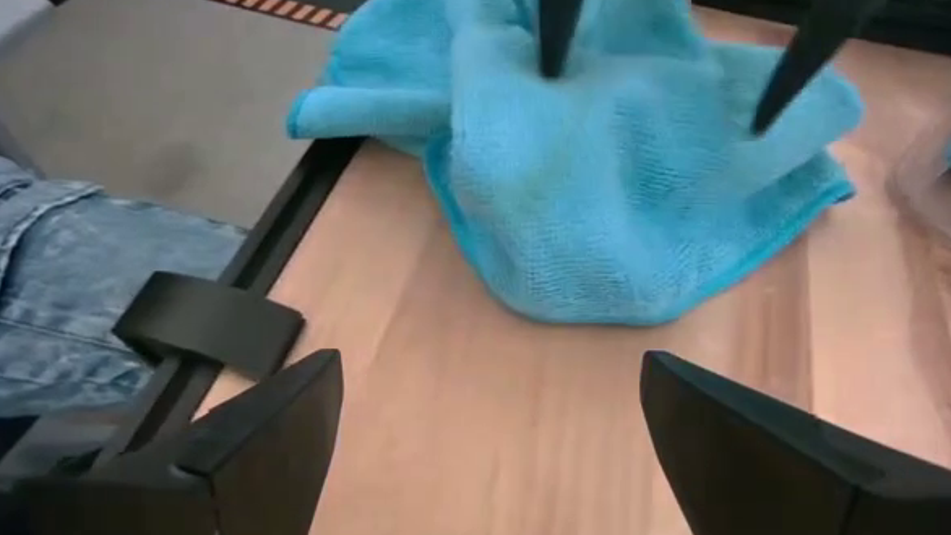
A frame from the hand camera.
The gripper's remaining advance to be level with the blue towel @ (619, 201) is 5.5 cm.
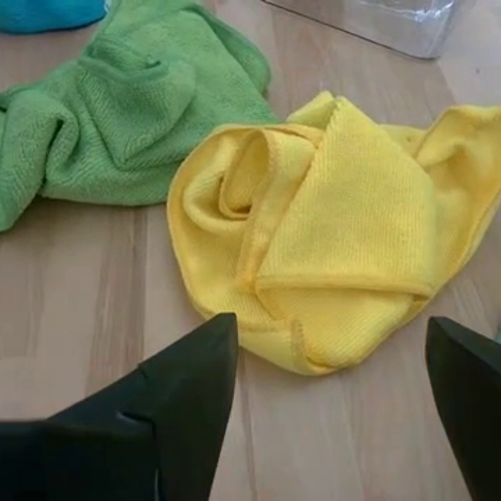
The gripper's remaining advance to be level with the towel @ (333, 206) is 11.5 cm.
